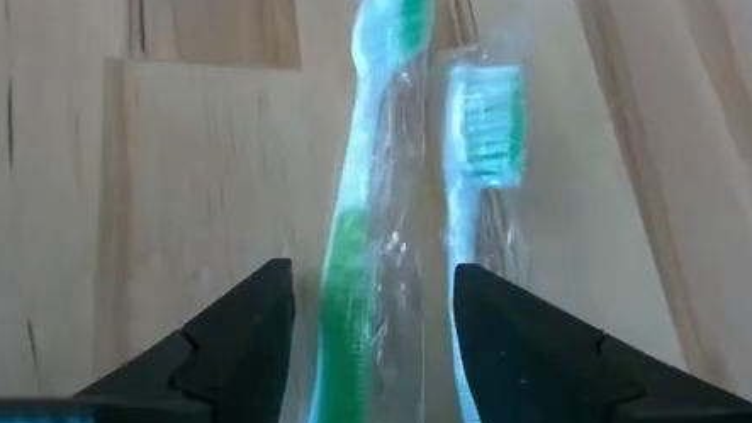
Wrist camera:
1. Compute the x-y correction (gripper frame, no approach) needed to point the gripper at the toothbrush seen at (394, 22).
right by 7 mm and up by 50 mm
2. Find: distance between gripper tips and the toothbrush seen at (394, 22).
63 mm
